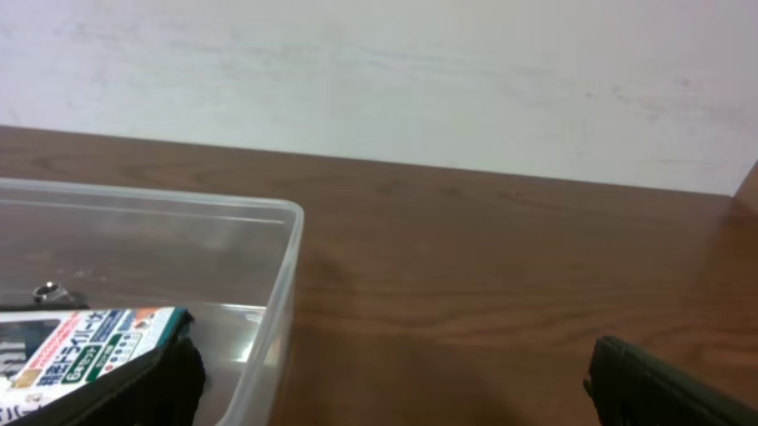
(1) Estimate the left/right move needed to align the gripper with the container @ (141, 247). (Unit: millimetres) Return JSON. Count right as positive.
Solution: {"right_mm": -192}
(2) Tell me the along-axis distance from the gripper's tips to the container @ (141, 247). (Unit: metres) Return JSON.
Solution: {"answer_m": 0.197}
